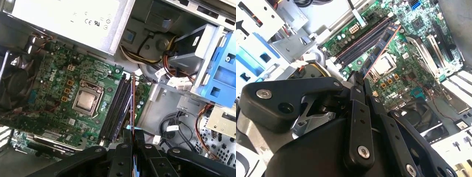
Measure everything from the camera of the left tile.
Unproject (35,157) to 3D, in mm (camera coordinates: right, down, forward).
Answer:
(-182, 153, 356)

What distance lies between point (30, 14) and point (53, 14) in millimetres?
27

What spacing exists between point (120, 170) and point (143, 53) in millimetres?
294

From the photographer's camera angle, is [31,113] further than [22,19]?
Yes

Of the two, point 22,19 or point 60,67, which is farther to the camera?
point 60,67

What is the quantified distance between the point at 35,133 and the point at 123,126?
0.171 m

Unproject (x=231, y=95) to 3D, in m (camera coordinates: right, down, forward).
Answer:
(0.140, 0.009, 0.196)

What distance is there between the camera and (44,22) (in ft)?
0.637

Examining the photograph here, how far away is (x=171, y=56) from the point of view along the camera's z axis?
0.294 metres

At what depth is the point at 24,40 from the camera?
0.261 meters

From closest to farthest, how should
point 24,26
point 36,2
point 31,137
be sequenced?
point 36,2 < point 24,26 < point 31,137

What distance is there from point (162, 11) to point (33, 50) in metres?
0.222

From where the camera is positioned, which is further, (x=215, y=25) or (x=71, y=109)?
(x=71, y=109)

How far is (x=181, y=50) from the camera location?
0.826 ft

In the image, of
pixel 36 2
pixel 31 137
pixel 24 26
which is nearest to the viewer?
pixel 36 2

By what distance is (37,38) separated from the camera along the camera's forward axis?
0.920ft

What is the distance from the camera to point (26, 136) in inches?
13.43

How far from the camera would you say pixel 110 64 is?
349 millimetres

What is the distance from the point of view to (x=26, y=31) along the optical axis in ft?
0.833

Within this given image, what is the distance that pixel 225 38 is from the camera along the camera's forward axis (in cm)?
19.4

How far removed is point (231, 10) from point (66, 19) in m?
0.189

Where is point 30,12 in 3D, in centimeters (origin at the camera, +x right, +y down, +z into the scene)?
(-10.3, -8.9, 19.2)
